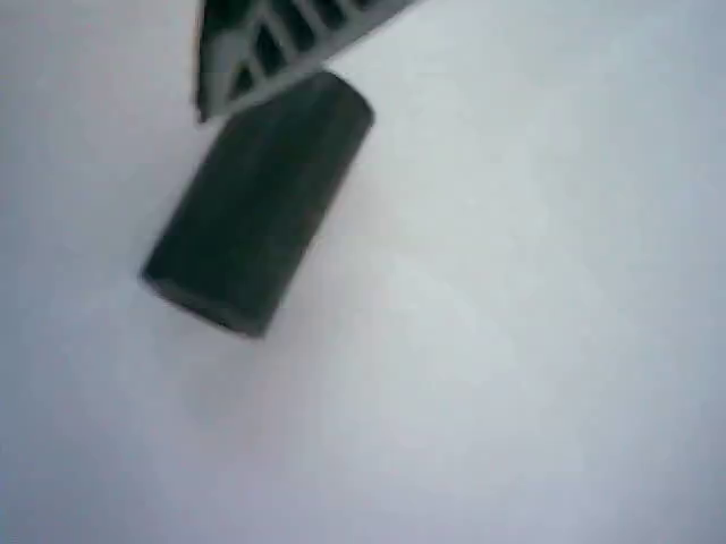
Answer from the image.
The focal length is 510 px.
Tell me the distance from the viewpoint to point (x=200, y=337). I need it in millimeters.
I'd estimate 188 mm.
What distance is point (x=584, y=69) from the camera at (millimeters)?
Estimated at 180 mm.
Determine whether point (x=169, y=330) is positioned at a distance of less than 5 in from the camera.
No.
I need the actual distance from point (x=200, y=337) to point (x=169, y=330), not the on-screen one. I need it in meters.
~0.011 m
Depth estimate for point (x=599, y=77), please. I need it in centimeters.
It's 18.0 cm away.
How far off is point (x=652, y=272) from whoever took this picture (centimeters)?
18.2 cm.
